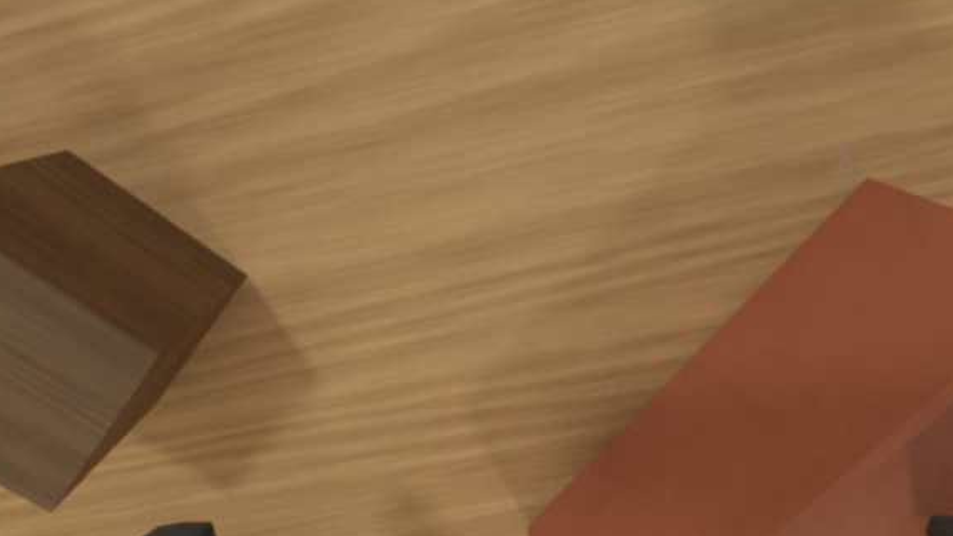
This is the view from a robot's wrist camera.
The hand is nearer to either the point at (502, 166) or the block at (808, 505), and that one is the block at (808, 505).
The along-axis distance from the fingertips to the block at (81, 319) works out to 2 centimetres.
The Euclidean distance from the gripper fingertips to the point at (482, 57) is 9 centimetres.
To face the block at (81, 319) head-on, the hand should translate 7 centimetres left and 2 centimetres up.
